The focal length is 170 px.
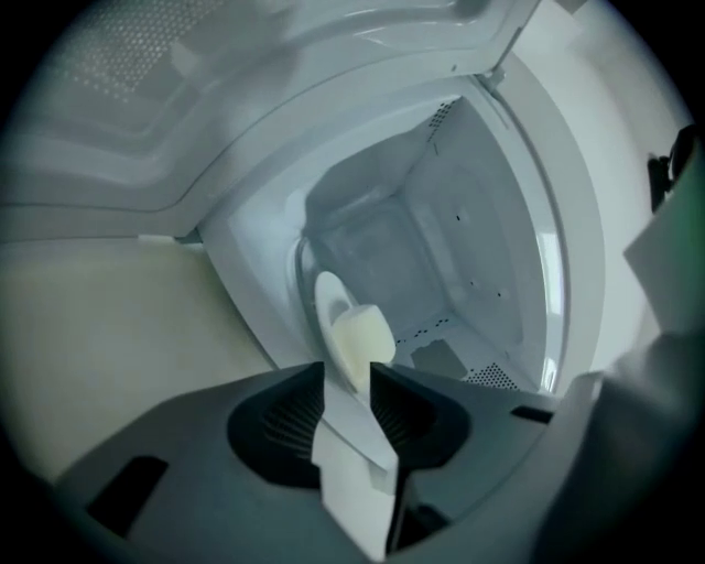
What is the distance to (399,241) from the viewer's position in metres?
0.317

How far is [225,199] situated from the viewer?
74 mm

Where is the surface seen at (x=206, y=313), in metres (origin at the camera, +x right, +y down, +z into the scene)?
(-0.104, 0.023, 0.095)

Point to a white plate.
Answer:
[327,304]

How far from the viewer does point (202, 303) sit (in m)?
0.095

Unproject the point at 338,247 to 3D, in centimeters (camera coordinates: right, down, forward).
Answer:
(-2.8, -6.7, 32.5)

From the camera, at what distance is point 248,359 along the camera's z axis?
0.369 ft

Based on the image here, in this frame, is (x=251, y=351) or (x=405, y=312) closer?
(x=251, y=351)

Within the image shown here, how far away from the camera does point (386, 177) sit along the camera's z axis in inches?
8.66

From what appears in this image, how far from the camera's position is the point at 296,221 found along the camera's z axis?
176 millimetres

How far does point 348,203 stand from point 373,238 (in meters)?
0.087

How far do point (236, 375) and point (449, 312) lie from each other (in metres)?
0.369

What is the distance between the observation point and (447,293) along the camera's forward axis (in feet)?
1.034

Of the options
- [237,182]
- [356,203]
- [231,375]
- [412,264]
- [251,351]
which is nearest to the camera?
[237,182]

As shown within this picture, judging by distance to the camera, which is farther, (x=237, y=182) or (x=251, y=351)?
(x=251, y=351)

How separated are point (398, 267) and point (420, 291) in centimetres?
7.1

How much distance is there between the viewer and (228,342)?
102 mm

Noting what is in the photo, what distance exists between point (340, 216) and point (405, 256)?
14.8cm
